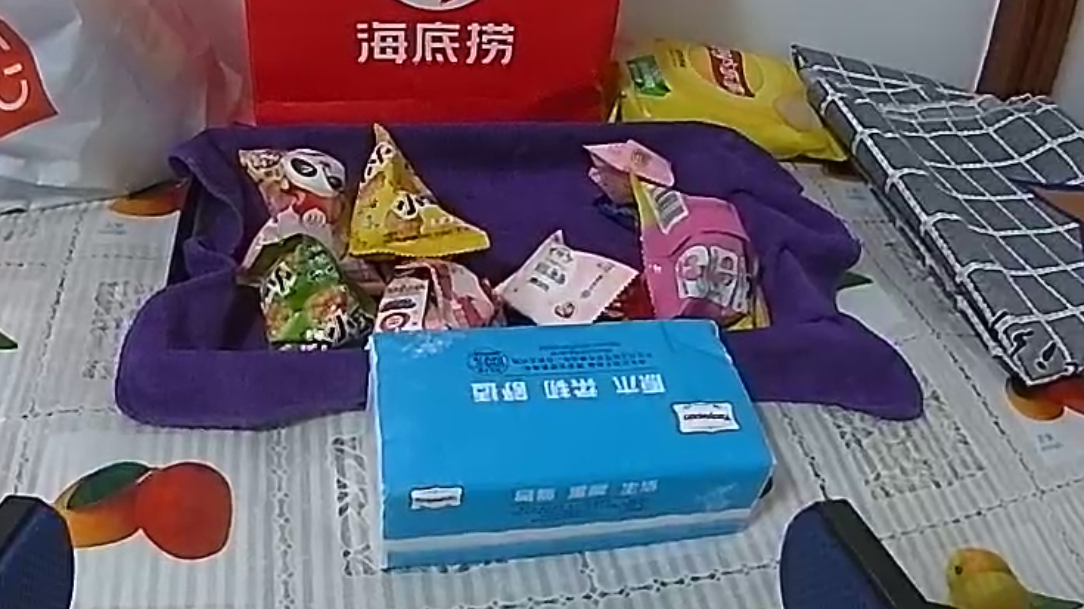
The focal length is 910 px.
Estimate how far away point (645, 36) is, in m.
0.69
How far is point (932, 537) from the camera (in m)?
0.36
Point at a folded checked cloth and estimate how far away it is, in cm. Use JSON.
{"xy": [1019, 220], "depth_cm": 53.8}
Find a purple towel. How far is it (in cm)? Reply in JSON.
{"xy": [813, 264], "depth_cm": 47.0}
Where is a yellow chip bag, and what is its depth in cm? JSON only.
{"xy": [724, 95], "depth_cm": 61.0}
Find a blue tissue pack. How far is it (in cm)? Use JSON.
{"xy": [570, 441], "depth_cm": 33.3}
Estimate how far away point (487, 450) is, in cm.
32.9
